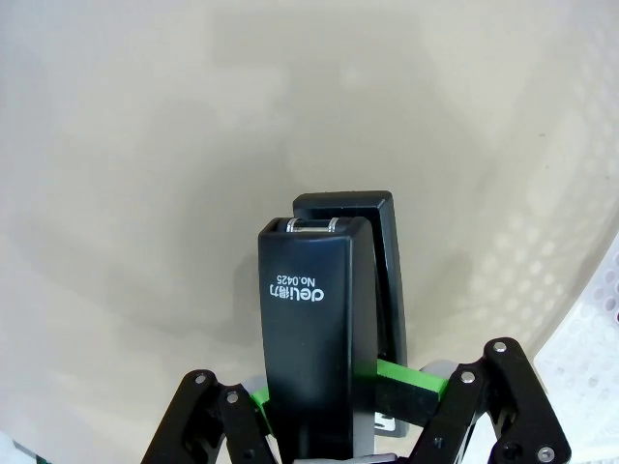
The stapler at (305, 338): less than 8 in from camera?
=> Yes
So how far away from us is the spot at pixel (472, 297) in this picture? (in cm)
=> 16.1 cm
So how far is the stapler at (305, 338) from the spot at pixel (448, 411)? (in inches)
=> 1.8 in
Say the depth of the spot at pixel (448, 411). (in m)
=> 0.083 m
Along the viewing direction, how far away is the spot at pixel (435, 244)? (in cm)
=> 14.8 cm
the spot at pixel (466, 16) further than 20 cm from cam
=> No
